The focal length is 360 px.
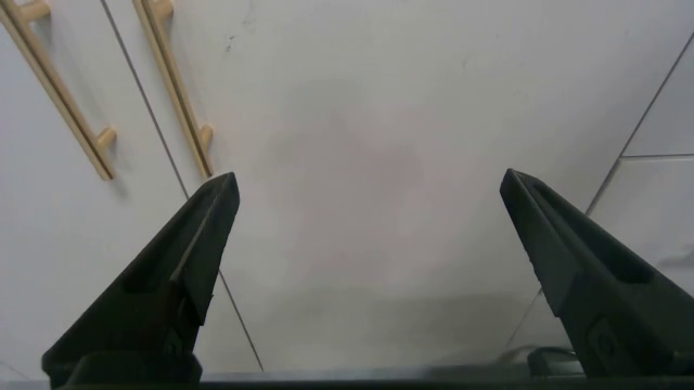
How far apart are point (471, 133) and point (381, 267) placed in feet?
0.63

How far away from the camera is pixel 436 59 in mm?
247

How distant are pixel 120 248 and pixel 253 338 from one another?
0.24 meters

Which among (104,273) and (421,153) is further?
(104,273)

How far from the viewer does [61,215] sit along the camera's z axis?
1.095 ft

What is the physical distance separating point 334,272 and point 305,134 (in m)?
0.19

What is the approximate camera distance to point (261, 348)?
0.55 metres

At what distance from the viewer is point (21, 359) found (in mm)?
531

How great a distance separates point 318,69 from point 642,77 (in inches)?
9.63

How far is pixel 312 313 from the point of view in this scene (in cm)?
48.2

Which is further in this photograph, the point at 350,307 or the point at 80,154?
the point at 350,307

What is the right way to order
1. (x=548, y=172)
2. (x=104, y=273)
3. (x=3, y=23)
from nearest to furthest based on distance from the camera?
(x=3, y=23), (x=548, y=172), (x=104, y=273)

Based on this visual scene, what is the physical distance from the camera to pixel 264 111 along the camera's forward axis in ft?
0.88

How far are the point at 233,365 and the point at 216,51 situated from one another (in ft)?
1.74

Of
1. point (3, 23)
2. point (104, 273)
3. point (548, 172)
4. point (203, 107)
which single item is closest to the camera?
point (3, 23)

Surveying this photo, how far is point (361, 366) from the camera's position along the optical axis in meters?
0.62

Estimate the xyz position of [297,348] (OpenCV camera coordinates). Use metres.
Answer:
(-0.079, 0.237, 0.558)

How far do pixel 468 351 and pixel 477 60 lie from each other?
514 millimetres

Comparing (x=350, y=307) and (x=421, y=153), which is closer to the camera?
(x=421, y=153)

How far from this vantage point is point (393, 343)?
0.56m

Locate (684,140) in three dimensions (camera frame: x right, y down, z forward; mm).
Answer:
(296, -51, 307)

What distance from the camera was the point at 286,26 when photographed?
228 mm

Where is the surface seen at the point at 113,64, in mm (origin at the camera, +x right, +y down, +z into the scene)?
(-161, -93, 240)
